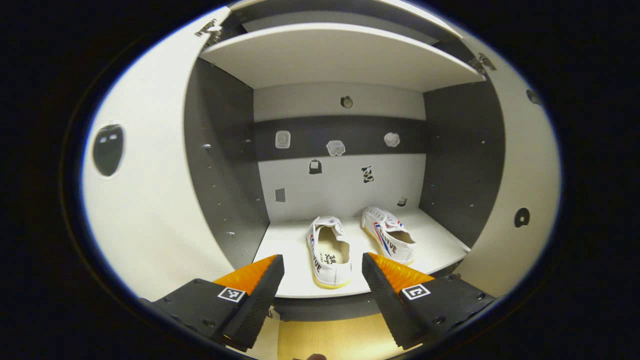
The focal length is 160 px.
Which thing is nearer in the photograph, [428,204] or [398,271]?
[398,271]

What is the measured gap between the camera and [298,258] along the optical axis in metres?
0.290

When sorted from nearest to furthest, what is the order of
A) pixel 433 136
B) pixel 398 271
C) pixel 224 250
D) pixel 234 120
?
pixel 398 271, pixel 224 250, pixel 234 120, pixel 433 136

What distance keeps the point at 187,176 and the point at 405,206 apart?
0.533 m

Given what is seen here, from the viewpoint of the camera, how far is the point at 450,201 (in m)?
0.287

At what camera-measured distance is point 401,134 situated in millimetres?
379

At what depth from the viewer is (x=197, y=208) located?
0.155 metres

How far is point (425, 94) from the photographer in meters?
0.324

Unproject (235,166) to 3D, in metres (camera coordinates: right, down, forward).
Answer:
(-0.160, -0.031, 0.274)

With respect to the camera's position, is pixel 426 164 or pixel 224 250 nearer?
pixel 224 250

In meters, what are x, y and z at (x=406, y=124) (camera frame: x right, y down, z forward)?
(0.241, -0.177, 0.370)

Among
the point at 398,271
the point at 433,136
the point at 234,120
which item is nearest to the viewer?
the point at 398,271

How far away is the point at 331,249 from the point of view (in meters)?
0.302

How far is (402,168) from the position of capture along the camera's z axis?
0.408 meters

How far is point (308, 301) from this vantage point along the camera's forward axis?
19.0cm

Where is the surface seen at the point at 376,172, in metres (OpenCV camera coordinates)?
(0.156, -0.027, 0.412)

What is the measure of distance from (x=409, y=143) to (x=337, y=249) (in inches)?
14.21

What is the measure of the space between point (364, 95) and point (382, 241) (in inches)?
15.56

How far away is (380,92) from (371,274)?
1.468ft

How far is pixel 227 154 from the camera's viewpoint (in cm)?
24.5

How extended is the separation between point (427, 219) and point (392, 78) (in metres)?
0.450

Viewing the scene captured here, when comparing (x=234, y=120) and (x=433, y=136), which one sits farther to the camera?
(x=433, y=136)

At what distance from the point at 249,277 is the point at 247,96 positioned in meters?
0.409
